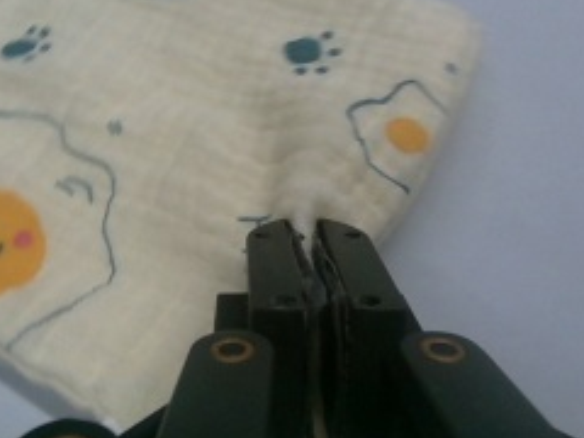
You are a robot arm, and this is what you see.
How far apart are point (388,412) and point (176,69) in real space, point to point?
around 116 millimeters
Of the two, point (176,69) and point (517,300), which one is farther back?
point (176,69)
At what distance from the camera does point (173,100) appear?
around 143 millimeters
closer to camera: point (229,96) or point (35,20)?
point (229,96)
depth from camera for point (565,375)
around 115 millimeters
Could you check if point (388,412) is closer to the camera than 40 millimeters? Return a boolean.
false
